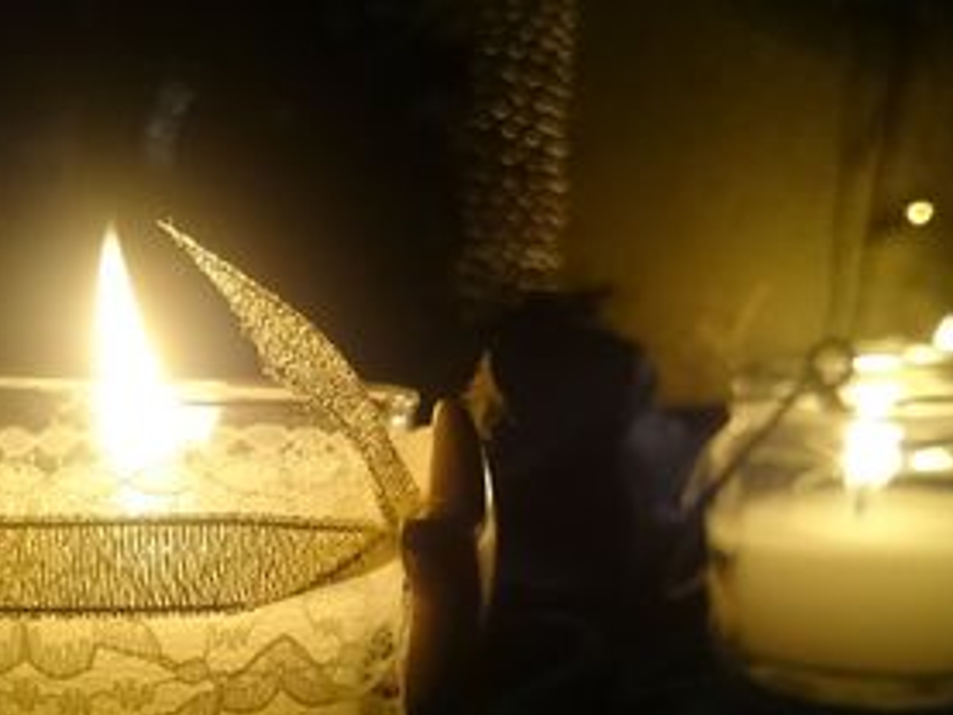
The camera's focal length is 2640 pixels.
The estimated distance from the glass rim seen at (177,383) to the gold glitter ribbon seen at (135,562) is 0.038 m.
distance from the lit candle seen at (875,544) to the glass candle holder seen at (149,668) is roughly 0.243 m
